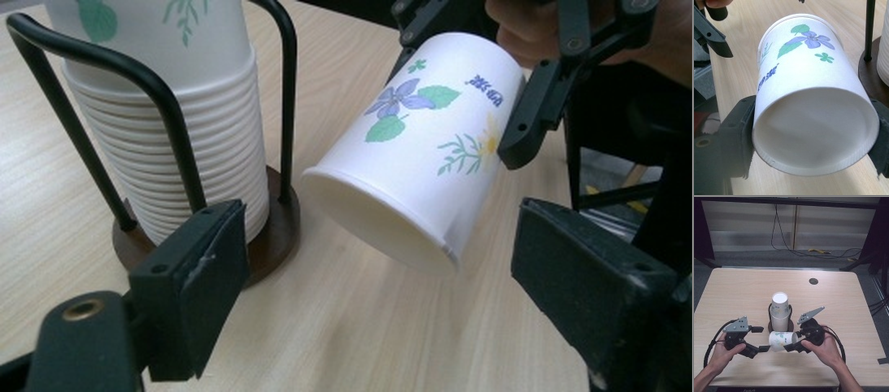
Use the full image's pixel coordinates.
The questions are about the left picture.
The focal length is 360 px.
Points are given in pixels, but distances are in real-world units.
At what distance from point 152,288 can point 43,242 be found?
0.193 meters

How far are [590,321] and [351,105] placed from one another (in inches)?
12.16

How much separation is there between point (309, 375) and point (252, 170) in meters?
0.103

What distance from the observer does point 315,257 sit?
218 millimetres

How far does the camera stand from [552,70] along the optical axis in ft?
0.429

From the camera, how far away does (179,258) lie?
0.068m

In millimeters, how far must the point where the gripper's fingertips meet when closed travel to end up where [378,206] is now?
6

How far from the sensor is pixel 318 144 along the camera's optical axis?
29.6 cm

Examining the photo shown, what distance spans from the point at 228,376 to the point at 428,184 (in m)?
0.132

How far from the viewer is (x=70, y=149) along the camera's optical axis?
0.830ft

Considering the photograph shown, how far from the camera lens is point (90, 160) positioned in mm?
165

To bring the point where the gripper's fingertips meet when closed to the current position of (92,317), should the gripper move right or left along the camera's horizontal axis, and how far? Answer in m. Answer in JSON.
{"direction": "left", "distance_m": 0.052}

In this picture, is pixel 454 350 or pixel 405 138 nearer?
pixel 405 138

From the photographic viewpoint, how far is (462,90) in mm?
125

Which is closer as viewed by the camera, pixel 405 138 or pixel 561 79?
pixel 405 138

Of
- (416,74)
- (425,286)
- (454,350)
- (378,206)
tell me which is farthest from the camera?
(425,286)

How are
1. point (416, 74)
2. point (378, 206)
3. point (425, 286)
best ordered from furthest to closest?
1. point (425, 286)
2. point (416, 74)
3. point (378, 206)

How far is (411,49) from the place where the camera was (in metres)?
0.174

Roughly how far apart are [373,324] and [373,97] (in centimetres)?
24.3

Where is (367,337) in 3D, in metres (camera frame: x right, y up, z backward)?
(0.011, -0.075, -0.187)

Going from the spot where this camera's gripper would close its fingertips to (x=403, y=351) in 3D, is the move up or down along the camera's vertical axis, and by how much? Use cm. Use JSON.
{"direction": "down", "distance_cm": 7.4}

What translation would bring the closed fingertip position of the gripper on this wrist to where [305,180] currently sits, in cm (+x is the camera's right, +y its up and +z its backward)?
(-2.4, 1.3, -1.4)

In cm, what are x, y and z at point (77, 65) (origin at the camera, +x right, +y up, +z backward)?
(-9.2, 4.5, -12.0)

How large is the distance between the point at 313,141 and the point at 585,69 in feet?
0.665

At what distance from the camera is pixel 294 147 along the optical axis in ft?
0.951

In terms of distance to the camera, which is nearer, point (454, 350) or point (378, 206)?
point (378, 206)

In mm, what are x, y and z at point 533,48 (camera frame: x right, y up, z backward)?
(103, 82, -194)
